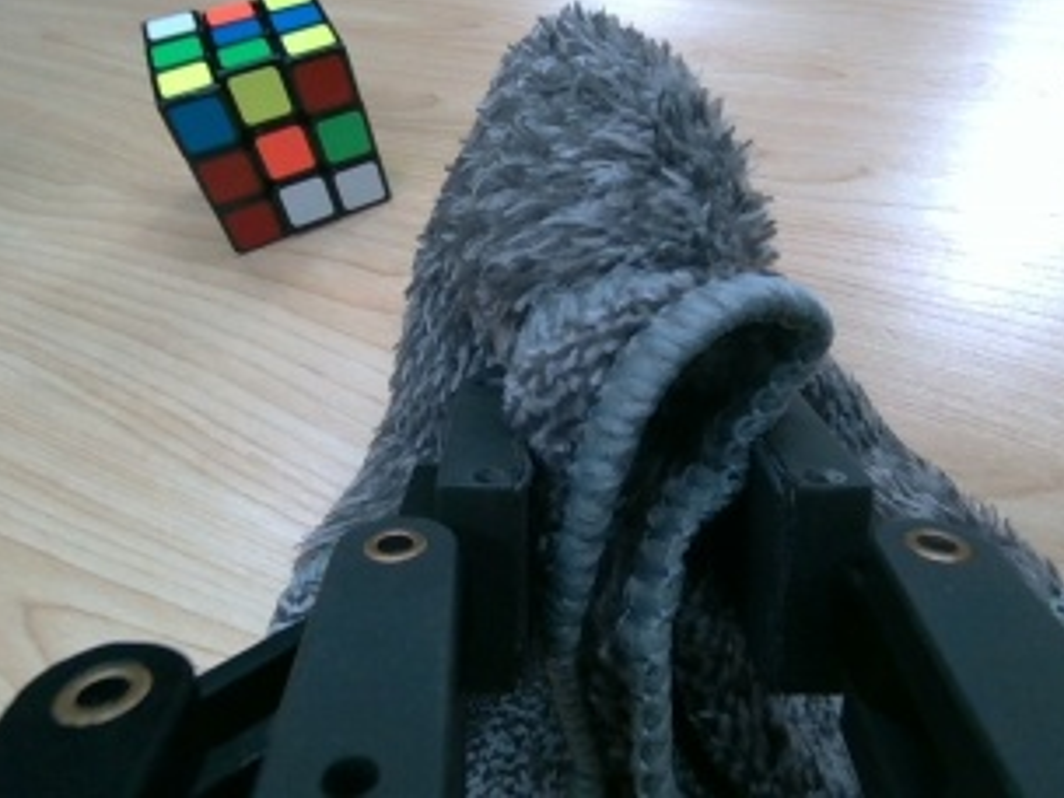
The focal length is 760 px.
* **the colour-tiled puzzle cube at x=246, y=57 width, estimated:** 5.5 centimetres
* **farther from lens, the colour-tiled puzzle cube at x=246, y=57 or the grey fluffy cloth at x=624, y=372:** The colour-tiled puzzle cube
